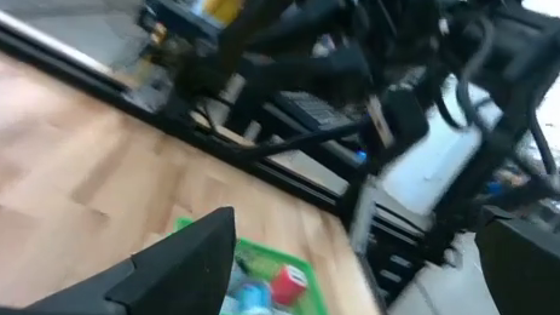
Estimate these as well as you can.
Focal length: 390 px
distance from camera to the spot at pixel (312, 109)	106 cm
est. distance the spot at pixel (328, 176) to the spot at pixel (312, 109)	24 cm
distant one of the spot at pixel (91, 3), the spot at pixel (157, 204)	the spot at pixel (91, 3)
